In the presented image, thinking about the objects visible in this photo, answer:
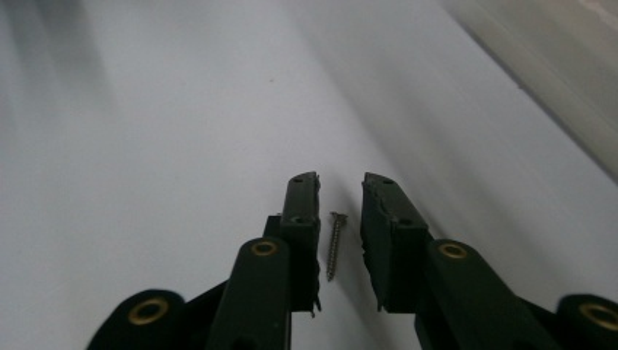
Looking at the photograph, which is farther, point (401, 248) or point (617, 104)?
point (617, 104)

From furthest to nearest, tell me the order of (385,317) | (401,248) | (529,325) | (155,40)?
(155,40) → (385,317) → (401,248) → (529,325)

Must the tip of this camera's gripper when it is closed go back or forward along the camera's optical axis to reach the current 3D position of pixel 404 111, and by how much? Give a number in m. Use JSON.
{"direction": "forward", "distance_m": 0.020}

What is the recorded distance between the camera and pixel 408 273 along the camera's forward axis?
0.234ft

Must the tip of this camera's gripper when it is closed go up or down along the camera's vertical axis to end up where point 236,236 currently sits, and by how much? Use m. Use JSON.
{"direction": "down", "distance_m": 0.018}

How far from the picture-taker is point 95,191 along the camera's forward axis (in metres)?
0.14

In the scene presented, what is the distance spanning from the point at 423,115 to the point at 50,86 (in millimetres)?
182

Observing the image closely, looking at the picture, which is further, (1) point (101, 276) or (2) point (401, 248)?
(1) point (101, 276)

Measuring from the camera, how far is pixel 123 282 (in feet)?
0.40

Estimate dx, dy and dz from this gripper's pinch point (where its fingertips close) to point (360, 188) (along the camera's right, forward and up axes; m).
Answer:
(0.012, 0.012, 0.001)

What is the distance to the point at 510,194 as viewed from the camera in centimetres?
11.7

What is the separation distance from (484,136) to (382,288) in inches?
3.26

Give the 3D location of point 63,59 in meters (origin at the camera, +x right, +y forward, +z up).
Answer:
(-0.129, 0.165, 0.061)

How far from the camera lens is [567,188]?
0.377 feet

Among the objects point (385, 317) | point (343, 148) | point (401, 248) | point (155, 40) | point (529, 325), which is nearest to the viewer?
point (529, 325)

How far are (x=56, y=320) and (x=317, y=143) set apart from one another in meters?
0.12

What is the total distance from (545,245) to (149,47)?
0.19 m

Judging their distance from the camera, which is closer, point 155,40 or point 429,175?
point 429,175

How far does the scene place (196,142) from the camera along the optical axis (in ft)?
0.46

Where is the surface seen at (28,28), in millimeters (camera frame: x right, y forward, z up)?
(-156, 175, 81)

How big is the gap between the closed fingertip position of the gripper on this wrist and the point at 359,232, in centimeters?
1.9

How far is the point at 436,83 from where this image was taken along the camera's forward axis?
0.443 ft

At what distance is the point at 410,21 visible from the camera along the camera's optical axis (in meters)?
0.15

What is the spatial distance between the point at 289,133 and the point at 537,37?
11.5 cm

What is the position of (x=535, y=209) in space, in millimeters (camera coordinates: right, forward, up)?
(82, 114, -13)

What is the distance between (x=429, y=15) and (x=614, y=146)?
91 millimetres

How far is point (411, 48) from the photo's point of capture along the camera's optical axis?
0.14 meters
